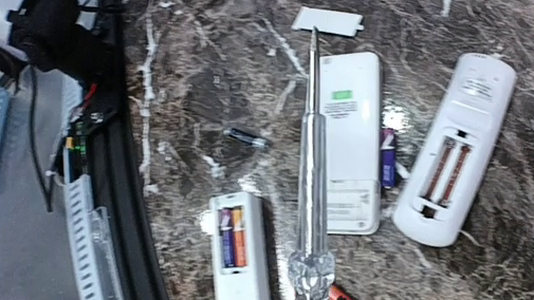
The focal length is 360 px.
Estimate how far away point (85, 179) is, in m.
0.361
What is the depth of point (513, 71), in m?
0.233
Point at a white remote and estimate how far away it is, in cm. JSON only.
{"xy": [442, 185], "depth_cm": 22.0}
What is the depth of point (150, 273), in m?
0.293
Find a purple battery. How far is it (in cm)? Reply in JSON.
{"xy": [388, 141], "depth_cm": 25.3}
